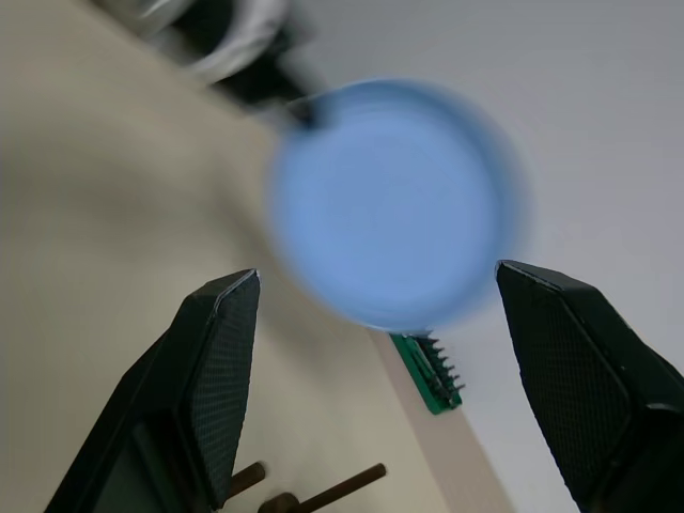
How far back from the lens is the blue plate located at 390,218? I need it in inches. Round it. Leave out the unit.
12
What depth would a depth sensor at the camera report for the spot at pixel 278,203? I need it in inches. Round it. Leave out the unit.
12
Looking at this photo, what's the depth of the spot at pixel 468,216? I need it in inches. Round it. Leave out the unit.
12
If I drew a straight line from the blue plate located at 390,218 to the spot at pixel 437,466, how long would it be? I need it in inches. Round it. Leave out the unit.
13
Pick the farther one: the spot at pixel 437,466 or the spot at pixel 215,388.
spot at pixel 437,466
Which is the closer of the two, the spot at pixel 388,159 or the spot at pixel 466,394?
spot at pixel 388,159
